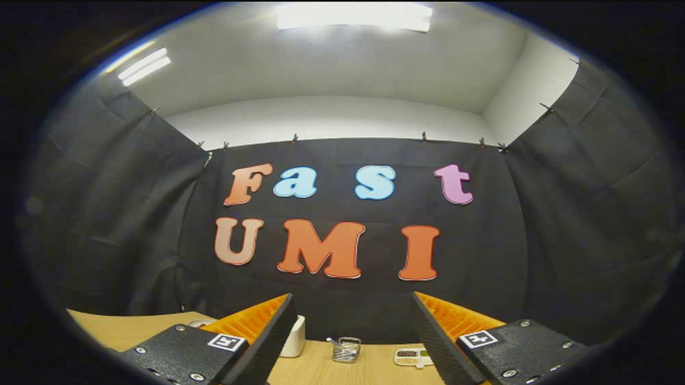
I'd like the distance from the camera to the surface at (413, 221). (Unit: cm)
97.0 centimetres

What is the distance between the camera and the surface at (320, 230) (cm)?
100.8 centimetres

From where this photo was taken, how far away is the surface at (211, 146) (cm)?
160.8 centimetres

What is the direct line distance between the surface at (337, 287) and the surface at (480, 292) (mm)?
669 millimetres

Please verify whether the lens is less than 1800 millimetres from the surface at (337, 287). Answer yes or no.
yes

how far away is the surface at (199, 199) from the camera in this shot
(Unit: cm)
115.8 centimetres

